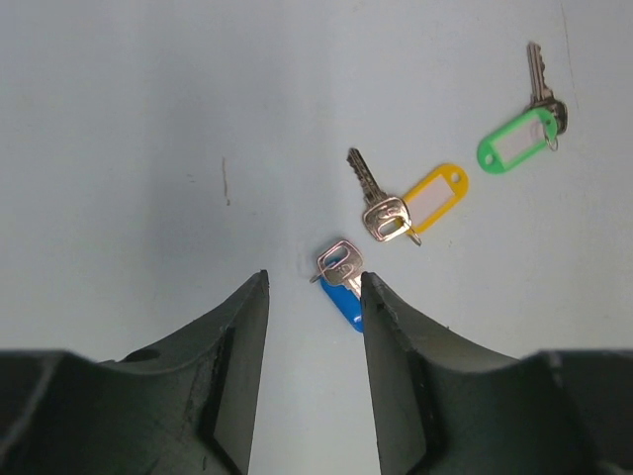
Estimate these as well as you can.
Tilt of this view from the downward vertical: 7°
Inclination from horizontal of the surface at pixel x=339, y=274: 6°
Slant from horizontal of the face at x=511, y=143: 2°
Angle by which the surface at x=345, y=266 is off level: 4°
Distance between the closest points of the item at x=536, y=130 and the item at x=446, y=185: 0.009 metres
